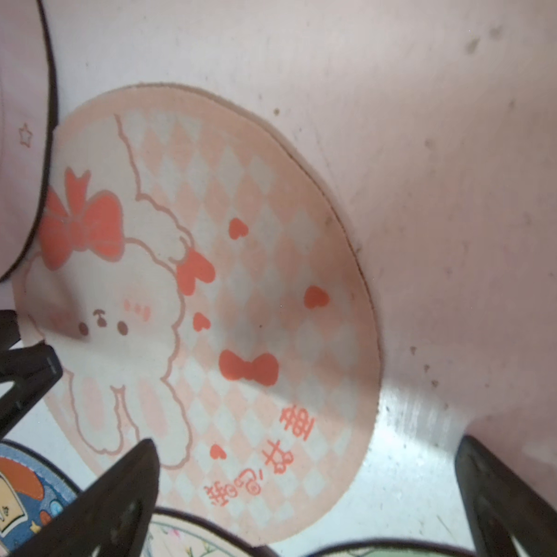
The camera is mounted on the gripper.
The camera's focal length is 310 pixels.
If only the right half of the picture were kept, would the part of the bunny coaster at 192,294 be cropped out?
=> Yes
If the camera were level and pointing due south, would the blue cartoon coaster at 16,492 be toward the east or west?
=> East
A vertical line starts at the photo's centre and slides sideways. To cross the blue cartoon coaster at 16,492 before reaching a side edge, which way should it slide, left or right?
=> Left
